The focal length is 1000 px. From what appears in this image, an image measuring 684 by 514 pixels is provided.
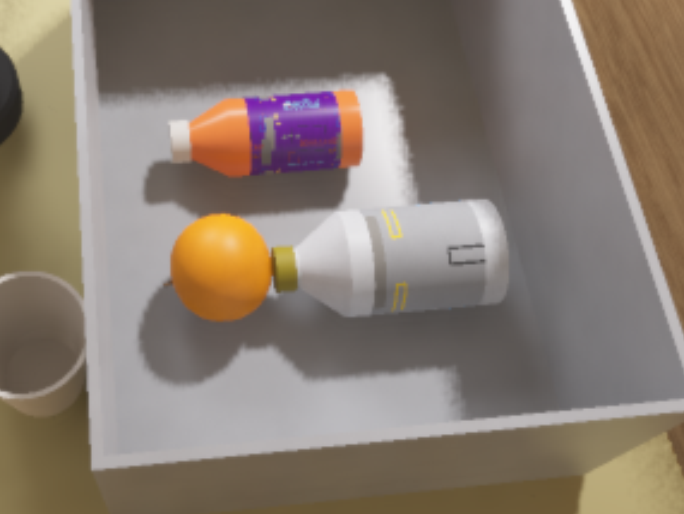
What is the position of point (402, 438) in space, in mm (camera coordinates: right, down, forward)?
(27, 85, 497)

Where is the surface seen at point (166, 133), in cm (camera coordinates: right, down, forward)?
(-13.0, -9.1, 72.8)

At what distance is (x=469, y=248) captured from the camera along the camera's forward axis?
2.135ft

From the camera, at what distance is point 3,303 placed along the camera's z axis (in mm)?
597

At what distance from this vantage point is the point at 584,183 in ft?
2.014

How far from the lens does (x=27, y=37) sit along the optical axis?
0.746 metres

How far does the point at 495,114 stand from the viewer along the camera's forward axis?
2.435 feet

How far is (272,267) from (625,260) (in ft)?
0.724

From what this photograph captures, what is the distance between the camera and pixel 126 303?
674mm

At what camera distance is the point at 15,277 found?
0.579m

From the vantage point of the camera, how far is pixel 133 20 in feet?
2.498

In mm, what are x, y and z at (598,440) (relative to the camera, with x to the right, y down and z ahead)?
(134, 96, 570)

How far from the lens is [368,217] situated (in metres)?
0.654
